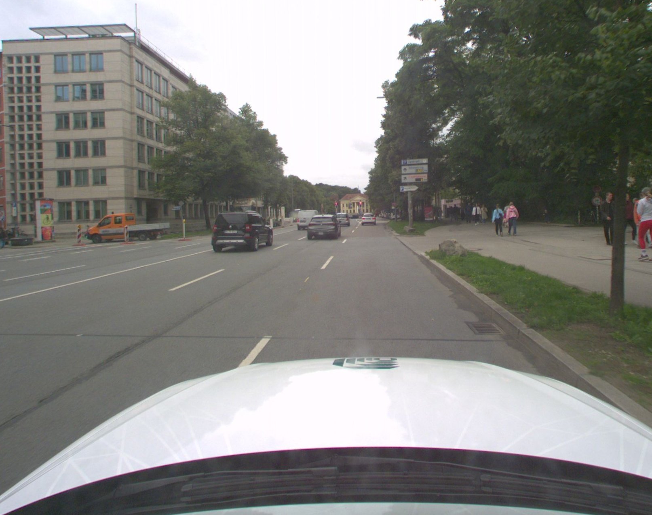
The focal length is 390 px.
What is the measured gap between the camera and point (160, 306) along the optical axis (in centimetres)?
701

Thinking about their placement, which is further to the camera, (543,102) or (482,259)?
(482,259)

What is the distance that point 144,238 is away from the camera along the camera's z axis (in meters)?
33.6

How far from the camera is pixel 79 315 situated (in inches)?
259

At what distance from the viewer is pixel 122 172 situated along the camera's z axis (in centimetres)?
4262

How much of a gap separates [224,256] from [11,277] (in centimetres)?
598

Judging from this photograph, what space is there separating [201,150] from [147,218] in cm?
1694

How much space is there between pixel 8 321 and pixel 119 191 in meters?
41.0

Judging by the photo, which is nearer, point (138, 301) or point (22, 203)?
point (138, 301)

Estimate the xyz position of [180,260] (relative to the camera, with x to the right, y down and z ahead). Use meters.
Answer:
(-4.90, 0.05, 14.07)

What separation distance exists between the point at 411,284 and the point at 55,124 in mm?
48429

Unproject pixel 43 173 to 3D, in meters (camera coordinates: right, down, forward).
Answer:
(-29.58, -9.01, 43.49)

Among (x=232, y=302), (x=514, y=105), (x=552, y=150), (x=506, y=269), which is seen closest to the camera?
(x=514, y=105)

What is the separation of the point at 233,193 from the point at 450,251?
38.5m

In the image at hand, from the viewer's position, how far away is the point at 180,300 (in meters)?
7.42

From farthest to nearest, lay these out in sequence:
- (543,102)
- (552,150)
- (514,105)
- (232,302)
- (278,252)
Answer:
1. (278,252)
2. (232,302)
3. (552,150)
4. (514,105)
5. (543,102)

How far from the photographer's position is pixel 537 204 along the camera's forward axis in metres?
28.5

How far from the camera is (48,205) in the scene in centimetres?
3709

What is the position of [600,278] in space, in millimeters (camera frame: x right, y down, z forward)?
(5256, 395, 7116)

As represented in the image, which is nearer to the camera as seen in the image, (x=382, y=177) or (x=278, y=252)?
(x=278, y=252)

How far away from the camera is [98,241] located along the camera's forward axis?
1333 inches

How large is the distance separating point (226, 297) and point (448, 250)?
6615 mm

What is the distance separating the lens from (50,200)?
143 ft
